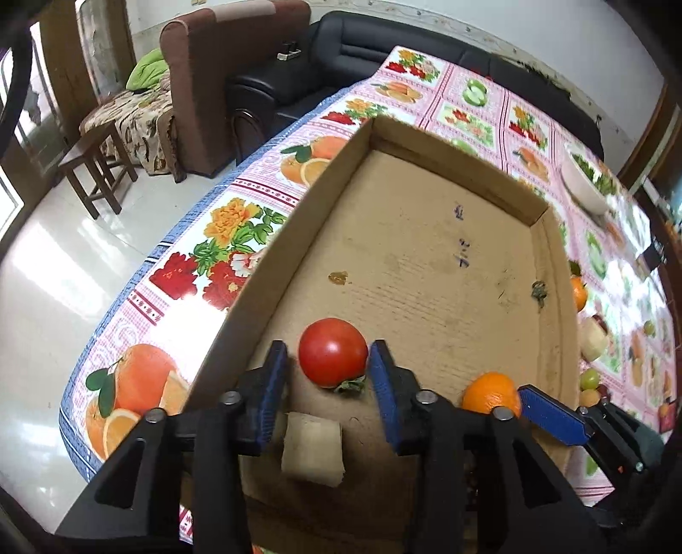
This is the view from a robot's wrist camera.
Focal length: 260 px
How far is the spot at pixel (453, 393) from where the picture was taken? -> 13.0 cm
Please report the distance between the lens and the spot at pixel (261, 90). -> 90.6 cm
What is the depth value of the spot at pixel (505, 232)? -> 20.3 cm
The spot at pixel (442, 174) vs the spot at pixel (400, 469), which is nearer the lens? -> The spot at pixel (400, 469)
The spot at pixel (187, 272) or the spot at pixel (375, 67): which one is nearer the camera? -> The spot at pixel (187, 272)
